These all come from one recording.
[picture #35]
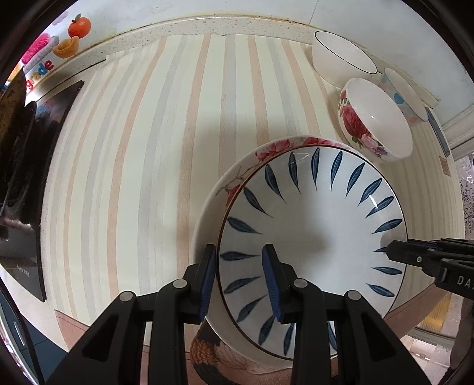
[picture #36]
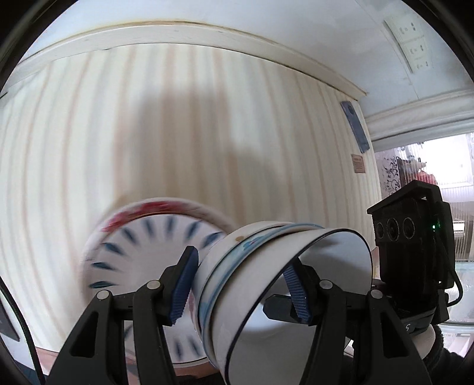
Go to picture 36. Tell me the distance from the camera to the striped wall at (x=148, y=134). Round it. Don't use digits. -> nineteen centimetres
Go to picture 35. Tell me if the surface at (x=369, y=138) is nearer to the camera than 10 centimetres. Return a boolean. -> false
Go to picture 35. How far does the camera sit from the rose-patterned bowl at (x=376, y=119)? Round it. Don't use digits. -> nineteen centimetres
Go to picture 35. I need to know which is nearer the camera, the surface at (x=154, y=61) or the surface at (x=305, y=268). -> the surface at (x=305, y=268)
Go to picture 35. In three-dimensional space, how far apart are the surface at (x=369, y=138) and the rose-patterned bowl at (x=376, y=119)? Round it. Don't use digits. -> eleven centimetres
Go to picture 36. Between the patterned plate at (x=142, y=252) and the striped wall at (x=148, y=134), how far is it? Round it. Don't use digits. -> fourteen centimetres
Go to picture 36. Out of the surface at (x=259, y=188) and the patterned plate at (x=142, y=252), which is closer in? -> the patterned plate at (x=142, y=252)
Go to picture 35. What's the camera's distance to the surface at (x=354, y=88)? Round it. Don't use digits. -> sixteen centimetres
